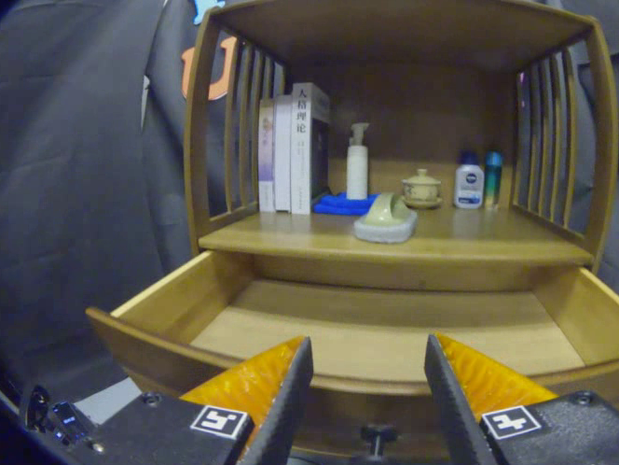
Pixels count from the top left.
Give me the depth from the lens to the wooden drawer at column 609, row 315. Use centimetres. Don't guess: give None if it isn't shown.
17.8 cm
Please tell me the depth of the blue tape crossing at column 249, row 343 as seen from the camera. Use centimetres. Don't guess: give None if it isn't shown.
None
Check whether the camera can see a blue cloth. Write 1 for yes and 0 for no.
1
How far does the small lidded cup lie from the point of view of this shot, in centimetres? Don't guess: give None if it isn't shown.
53.6 cm
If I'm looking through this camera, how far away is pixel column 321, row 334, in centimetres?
35.8 cm
